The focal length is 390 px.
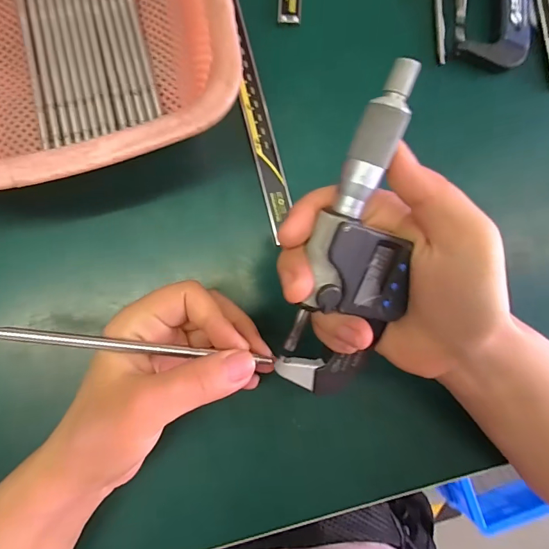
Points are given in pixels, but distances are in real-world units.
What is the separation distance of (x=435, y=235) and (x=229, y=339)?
10.6cm

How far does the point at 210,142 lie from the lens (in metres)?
0.259

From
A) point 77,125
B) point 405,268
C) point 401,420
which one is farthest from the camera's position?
point 401,420

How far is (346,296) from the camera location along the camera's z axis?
0.185 m

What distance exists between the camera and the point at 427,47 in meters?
0.281

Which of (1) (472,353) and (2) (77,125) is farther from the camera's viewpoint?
(2) (77,125)

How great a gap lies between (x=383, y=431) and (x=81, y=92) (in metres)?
0.300

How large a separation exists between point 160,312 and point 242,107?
15.3cm

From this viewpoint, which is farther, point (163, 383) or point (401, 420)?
point (401, 420)

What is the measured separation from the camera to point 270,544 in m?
0.329

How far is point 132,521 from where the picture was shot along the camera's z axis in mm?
236

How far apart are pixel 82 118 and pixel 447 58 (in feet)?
0.839

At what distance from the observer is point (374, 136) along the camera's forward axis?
0.557 ft

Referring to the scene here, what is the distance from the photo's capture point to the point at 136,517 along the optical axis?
23.7 centimetres

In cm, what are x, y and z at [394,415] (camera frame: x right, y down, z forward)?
(7.6, 9.1, 27.3)

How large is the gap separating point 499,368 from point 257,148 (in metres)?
0.181

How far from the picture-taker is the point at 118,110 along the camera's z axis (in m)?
0.239

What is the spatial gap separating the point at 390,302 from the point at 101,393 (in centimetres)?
14.1

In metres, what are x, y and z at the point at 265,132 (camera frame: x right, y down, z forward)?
(-0.007, -0.097, 0.258)

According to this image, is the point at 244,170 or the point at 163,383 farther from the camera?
the point at 244,170

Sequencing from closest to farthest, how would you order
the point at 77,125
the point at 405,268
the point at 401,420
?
the point at 405,268, the point at 77,125, the point at 401,420

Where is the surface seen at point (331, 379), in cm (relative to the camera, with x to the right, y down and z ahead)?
(2.9, 5.4, 21.4)

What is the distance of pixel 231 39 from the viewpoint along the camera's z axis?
0.188m
